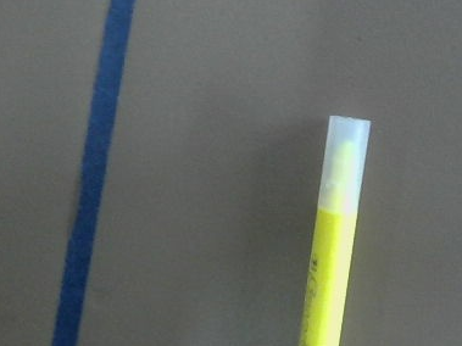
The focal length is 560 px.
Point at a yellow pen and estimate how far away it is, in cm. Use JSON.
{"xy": [330, 295], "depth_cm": 21.8}
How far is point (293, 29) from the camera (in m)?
0.218
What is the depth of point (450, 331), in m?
0.229
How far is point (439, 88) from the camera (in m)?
0.220
